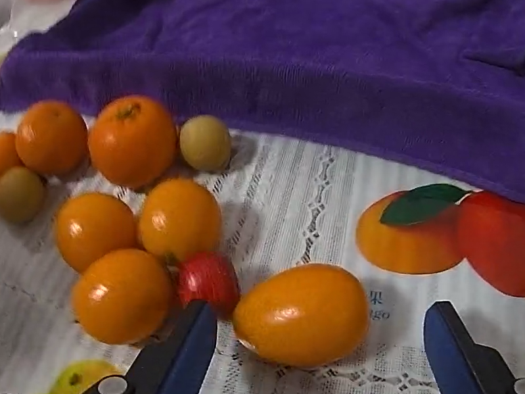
Looking at the picture, would you say the purple towel at (418, 60) is left or right of the round orange at (134, 132)?
right
Quick check: is the oval orange-yellow fruit at (305, 316) more than 98 millimetres wide? Answer yes or no.
no
Is the round orange at (134, 132) positioned on the right or on the left of the oval orange-yellow fruit at (305, 316), as seen in the image?
left
With respect to the purple towel at (418, 60), does the round orange at (134, 132) appear down or up in the frame?
down
Moving the oval orange-yellow fruit at (305, 316) toward the purple towel at (418, 60): up or down, as seen in the picture?
up
What depth direction, closer to the camera or farther from it, takes the oval orange-yellow fruit at (305, 316) to the purple towel at (418, 60)?
farther
With the camera as the reference point, is the purple towel at (418, 60) farther or closer than the round orange at (134, 132)?
farther
